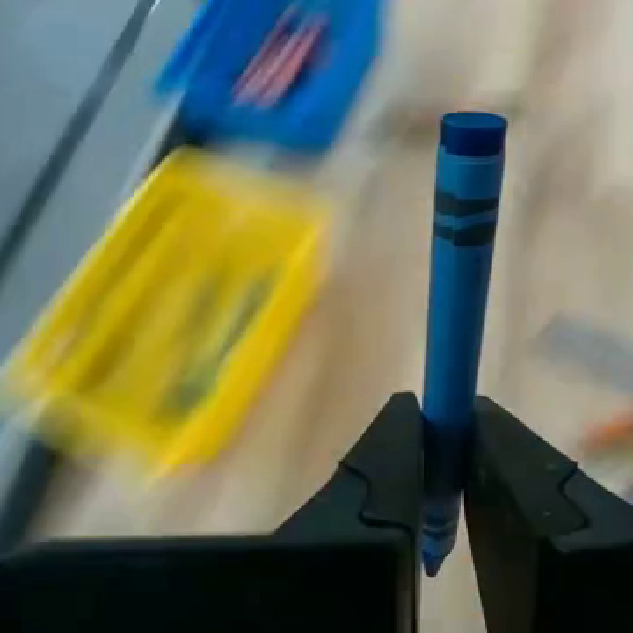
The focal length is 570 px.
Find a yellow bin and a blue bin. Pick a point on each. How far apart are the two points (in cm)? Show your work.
Yellow bin: pixel (138, 368), depth ≈ 33.3 cm
Blue bin: pixel (299, 123), depth ≈ 34.3 cm
Gap across the image ≈ 17.4 cm
Depth gap = 34.3 − 33.3 = 1.0 cm
Distance = √(gap across the image² + depth gap²) = √(17.4² + 1.0²) = 17.4 cm
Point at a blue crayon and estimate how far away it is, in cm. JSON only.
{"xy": [470, 148], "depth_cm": 6.8}
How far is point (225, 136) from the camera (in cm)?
39.4
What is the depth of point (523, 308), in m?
0.320
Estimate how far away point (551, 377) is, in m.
0.302
